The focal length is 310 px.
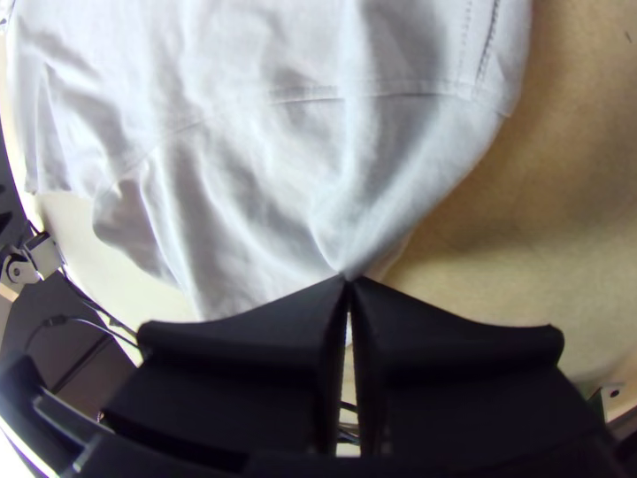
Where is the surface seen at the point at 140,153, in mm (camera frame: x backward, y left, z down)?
(-138, 97, -42)

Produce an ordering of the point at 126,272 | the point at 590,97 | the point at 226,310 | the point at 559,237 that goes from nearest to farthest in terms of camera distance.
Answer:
the point at 590,97, the point at 559,237, the point at 226,310, the point at 126,272

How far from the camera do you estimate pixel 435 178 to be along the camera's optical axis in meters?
0.087

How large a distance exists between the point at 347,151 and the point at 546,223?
0.075 metres

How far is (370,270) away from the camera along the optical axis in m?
0.112

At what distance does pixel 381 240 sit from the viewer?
0.103 m

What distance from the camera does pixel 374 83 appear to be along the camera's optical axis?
0.080 m

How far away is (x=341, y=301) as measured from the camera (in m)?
0.083

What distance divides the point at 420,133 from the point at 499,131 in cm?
2.5

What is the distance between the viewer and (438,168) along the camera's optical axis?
0.280 feet

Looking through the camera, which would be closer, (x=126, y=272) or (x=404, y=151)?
(x=404, y=151)

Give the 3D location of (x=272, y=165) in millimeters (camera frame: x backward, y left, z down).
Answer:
(-111, 18, -27)

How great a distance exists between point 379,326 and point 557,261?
0.084 m

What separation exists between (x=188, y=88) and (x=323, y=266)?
0.310 feet

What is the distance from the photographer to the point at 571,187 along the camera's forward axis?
74mm

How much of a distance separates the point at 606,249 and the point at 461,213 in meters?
0.065

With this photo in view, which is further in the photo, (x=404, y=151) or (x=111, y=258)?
(x=111, y=258)

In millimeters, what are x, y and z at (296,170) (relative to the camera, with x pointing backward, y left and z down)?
(-108, 8, -25)

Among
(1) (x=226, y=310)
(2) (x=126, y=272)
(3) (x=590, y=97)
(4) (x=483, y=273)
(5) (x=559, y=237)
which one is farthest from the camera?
(2) (x=126, y=272)

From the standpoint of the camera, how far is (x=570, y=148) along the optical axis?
68 millimetres

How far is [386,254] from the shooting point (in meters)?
0.109

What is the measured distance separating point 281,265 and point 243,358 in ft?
0.316

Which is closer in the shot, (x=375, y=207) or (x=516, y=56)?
(x=516, y=56)
